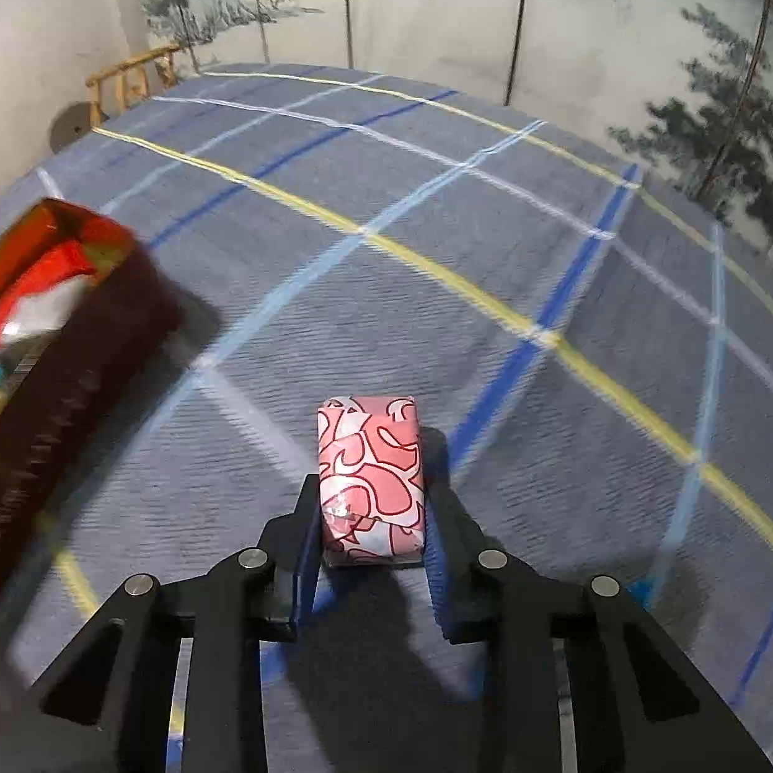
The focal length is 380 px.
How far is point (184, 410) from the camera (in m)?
0.147
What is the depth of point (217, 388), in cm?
15.1
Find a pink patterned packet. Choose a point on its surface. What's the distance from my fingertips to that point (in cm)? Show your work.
Where the fingertips would meet: at (373, 492), depth ≈ 12.9 cm
Pink patterned packet: at (366, 438), depth ≈ 11.4 cm
Forward = object depth − fingertip depth = 11.4 − 12.9 = -1.5 cm
Right of the fingertips ≈ -0.2 cm
Down from the fingertips ≈ -2.1 cm
Straight-line distance = √(forward² + right² + down²) = √((-1.5)² + (-0.2)² + (-2.1)²) = 2.6 cm
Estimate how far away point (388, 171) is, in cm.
22.8
